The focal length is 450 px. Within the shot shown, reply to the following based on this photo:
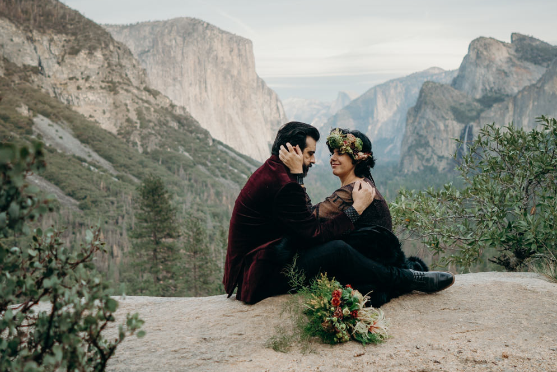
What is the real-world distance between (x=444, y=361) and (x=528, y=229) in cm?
453

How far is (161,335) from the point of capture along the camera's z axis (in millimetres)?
5483

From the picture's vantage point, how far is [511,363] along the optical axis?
4.47m

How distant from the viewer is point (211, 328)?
5.62m

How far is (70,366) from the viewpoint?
2.71 metres

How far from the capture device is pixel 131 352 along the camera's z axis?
4877mm

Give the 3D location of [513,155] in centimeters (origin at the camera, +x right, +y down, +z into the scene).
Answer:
(488, -63, 884)

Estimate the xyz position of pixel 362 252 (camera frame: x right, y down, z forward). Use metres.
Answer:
(1.11, 0.87, 5.85)

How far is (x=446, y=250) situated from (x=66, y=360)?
8.13 metres

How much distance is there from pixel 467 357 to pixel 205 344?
9.19 feet

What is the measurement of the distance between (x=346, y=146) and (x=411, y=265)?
2.03 m

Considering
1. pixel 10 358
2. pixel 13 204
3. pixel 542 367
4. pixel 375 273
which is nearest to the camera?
pixel 13 204

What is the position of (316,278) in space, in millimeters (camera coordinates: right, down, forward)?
(486, 1141, 5646)

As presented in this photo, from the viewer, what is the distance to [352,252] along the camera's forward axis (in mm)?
5602

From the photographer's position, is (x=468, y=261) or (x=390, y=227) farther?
(x=468, y=261)

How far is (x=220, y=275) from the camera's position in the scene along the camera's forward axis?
49518 mm

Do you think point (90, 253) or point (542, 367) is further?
point (542, 367)

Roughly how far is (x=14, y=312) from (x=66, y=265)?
306 centimetres

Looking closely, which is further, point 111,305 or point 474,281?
point 474,281

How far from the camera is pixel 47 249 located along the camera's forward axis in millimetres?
3168

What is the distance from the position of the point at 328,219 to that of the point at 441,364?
2.05m

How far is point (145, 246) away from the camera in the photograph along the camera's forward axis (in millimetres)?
38183

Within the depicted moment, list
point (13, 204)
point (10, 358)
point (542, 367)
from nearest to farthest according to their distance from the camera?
point (13, 204) < point (10, 358) < point (542, 367)
